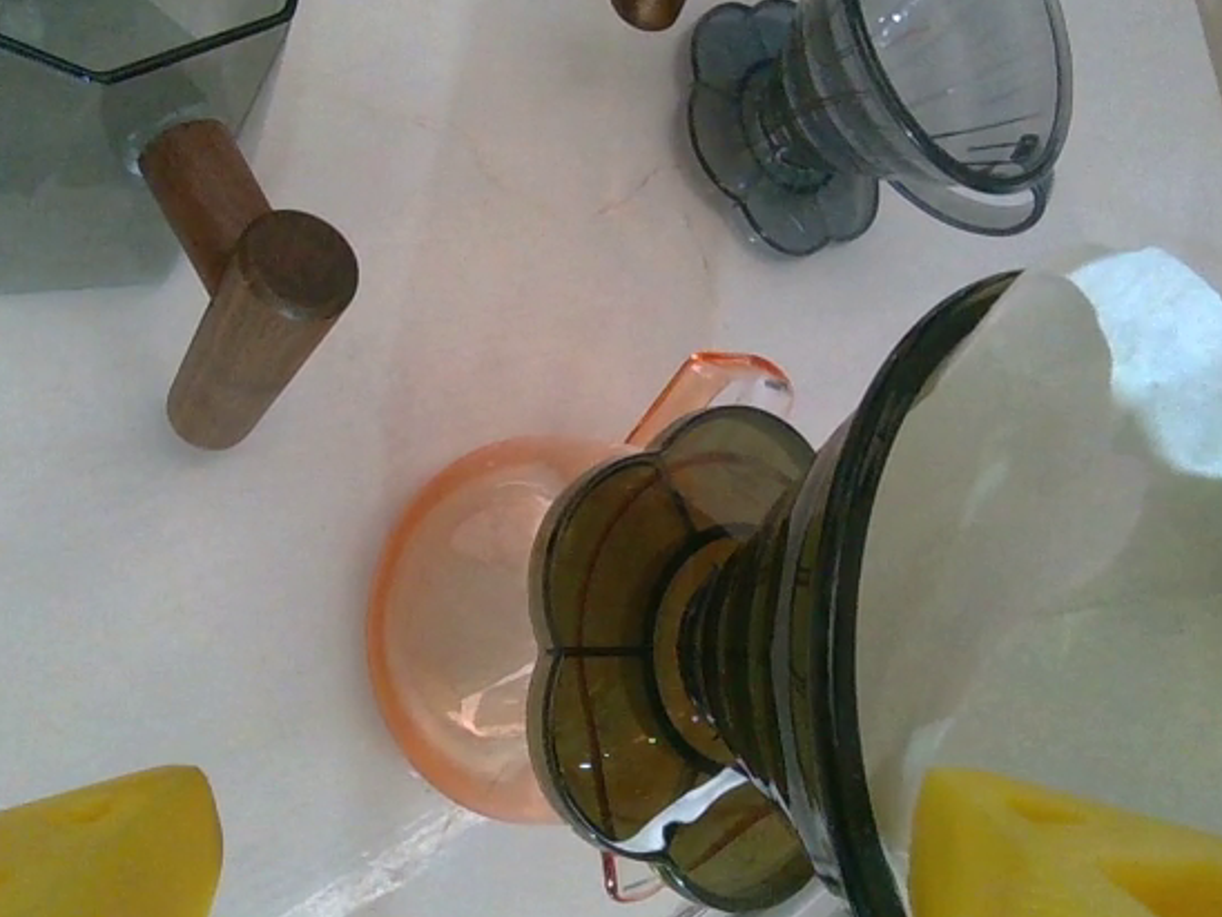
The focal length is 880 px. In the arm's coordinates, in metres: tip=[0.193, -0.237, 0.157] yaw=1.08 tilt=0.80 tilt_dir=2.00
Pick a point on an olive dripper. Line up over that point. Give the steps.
Olive dripper: at (815, 688)
Where the gripper would land: (260, 710)
Offset right in the image ≈ 0.022 m
Offset up in the image ≈ 0.013 m
Image right, in the arm's axes = (cos(yaw), sin(yaw)) = (cos(1.08), sin(1.08)) = (0.471, 0.882)
Image up, in the arm's axes = (-sin(yaw), cos(yaw)) = (-0.882, 0.471)
Move = offset right × image right + offset up × image up = 0.022 × (0.471, 0.882) + 0.013 × (-0.882, 0.471) = (-0.001, 0.026) m
New position = tip + move = (0.193, -0.237) + (-0.001, 0.026) = (0.192, -0.211) m
Distance to move = √((-0.001)² + 0.026²) = 0.026 m
Lined up before moving (within 0.02 m)? 0.026 ≥ 0.02, so no
